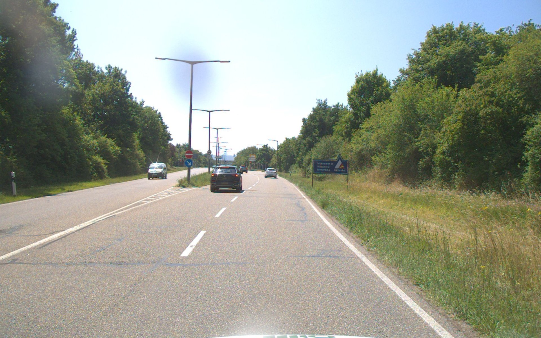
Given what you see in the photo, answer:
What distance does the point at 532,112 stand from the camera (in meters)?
22.9

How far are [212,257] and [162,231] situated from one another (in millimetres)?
3449

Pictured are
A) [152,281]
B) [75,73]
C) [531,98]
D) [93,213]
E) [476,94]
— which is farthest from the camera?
[75,73]

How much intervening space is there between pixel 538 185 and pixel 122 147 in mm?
51514

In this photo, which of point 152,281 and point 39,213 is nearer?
point 152,281

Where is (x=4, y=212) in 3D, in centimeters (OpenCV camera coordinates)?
(-917, 149, 1543)

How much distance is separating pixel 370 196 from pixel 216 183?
8600 millimetres

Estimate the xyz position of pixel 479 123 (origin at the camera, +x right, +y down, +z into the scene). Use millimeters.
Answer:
(11576, -2319, 25803)

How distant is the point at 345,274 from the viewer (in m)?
6.61

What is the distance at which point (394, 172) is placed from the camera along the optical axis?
121 feet

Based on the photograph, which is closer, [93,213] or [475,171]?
[93,213]

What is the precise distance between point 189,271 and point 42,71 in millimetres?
28226

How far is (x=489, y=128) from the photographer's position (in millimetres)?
25305

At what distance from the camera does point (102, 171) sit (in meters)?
46.9

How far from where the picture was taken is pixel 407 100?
1335 inches

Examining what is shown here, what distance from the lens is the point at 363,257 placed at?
7759mm

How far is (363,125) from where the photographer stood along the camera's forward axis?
4948 centimetres

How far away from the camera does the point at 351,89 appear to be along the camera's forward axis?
180 feet

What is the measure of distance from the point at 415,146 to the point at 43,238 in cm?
2691

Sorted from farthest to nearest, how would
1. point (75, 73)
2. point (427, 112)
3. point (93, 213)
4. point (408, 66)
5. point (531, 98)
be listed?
point (408, 66), point (75, 73), point (427, 112), point (531, 98), point (93, 213)

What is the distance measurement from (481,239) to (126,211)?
11366mm

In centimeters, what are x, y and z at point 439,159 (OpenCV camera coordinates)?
(1052, -45, 2916)

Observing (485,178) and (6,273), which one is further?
(485,178)
